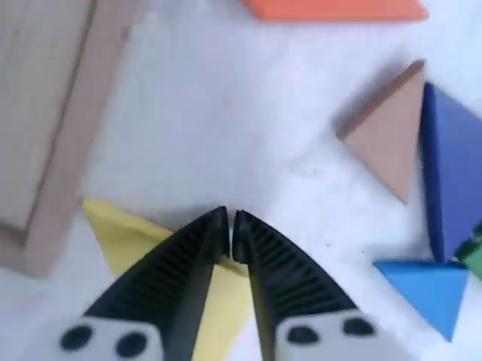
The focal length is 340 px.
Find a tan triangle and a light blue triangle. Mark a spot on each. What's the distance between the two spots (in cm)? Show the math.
Tan triangle: at (388, 131), depth ≈ 10.7 cm
Light blue triangle: at (425, 282), depth ≈ 12.1 cm
Difference across the image ≈ 5.5 cm
Depth difference = 12.1 − 10.7 = 1.4 cm
Distance = √(difference across the image² + depth difference²) = √(5.5² + 1.4²) = 5.7 cm
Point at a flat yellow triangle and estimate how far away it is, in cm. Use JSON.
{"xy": [124, 235], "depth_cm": 11.8}
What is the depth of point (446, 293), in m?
0.123
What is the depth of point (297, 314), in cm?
8.2
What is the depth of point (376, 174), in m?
0.112
